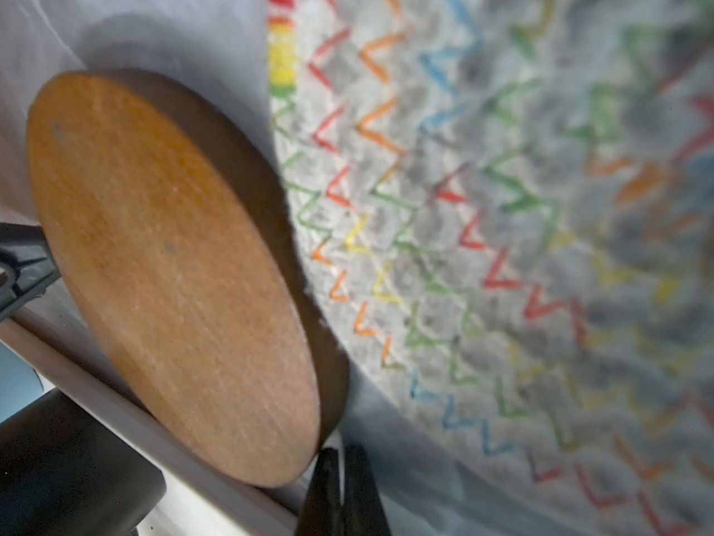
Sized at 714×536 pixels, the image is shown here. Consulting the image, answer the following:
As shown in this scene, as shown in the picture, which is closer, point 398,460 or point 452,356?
point 452,356

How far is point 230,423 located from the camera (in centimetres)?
9.9

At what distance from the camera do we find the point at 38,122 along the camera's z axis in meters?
0.088

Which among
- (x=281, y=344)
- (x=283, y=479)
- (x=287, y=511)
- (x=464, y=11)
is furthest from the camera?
(x=287, y=511)

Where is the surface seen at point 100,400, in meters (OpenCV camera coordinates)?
(-0.115, 0.055, 0.167)

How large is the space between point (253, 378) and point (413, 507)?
5.0 centimetres

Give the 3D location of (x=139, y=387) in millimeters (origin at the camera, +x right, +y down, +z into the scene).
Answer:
(-73, 37, 126)

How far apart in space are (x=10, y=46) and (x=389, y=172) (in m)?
0.128

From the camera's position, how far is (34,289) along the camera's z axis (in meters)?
0.126

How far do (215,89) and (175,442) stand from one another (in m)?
0.127

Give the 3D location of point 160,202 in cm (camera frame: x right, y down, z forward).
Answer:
(-4.0, -1.3, 7.5)

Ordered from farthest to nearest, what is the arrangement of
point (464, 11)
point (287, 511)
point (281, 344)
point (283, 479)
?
point (287, 511) > point (283, 479) > point (281, 344) > point (464, 11)

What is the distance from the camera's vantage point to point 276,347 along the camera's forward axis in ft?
0.243

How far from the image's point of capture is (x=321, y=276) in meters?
0.064

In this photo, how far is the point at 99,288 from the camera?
110mm

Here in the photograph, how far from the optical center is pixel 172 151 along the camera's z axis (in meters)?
0.067

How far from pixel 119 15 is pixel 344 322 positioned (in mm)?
76

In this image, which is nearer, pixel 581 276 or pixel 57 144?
pixel 581 276

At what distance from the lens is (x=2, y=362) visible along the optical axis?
0.830ft

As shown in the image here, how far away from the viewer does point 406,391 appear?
2.64 inches

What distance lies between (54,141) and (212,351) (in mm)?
61

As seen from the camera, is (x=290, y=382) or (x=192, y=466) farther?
(x=192, y=466)

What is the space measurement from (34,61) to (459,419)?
5.40 inches
